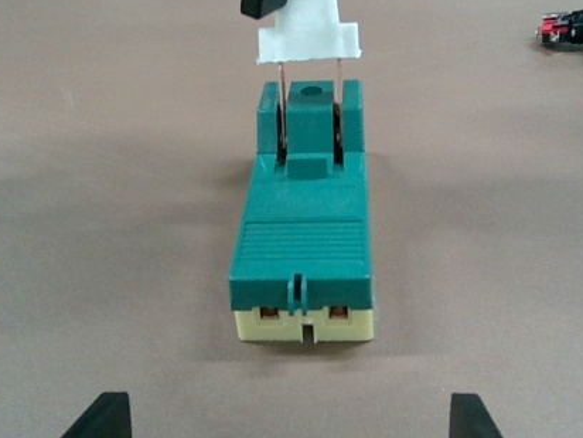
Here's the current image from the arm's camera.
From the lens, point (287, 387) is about 166 millimetres away.
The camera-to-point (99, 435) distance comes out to 134 millimetres.
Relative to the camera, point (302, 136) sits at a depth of 207 millimetres.
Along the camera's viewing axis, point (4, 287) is 211 millimetres out.
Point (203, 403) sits 164 millimetres from the camera.
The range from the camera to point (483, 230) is 216 millimetres.
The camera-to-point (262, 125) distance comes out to 210 millimetres.
